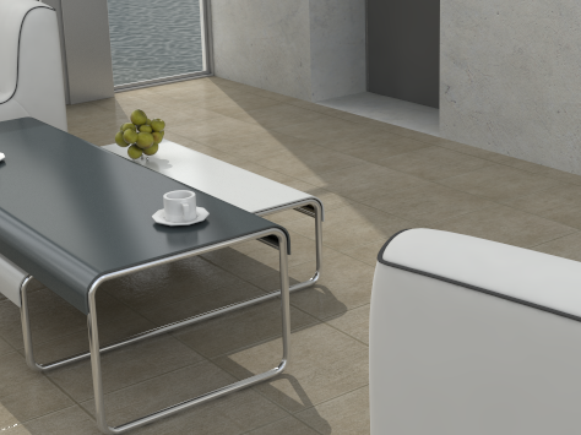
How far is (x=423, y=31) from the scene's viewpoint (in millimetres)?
5098

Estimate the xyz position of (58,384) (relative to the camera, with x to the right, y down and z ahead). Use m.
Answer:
(-0.56, 0.40, 2.65)

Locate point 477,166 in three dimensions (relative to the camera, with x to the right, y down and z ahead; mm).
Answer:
(727, -202, 4242)

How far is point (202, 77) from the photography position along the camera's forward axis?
600cm

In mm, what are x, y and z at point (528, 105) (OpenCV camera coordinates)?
(923, -433, 4210)

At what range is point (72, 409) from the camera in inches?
99.5

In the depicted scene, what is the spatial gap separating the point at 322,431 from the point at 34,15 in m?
2.17

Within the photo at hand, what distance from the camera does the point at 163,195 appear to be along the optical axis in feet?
8.37

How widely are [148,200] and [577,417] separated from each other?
1.57m

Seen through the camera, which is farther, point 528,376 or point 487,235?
point 487,235

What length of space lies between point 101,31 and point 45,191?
9.24 feet

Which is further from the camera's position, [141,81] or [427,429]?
[141,81]

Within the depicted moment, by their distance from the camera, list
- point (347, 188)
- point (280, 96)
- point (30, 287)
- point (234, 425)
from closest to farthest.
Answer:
point (234, 425) → point (30, 287) → point (347, 188) → point (280, 96)

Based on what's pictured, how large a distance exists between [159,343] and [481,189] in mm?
1586

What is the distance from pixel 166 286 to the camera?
3.20 metres

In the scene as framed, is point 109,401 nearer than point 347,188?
Yes

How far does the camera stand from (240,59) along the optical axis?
5780mm

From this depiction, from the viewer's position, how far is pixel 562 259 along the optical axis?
1413mm

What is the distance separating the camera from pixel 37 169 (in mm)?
3008

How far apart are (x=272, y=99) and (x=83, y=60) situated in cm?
98

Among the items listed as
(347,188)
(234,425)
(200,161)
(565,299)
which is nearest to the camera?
(565,299)

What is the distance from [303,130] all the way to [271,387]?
7.80ft

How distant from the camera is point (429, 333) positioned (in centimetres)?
148
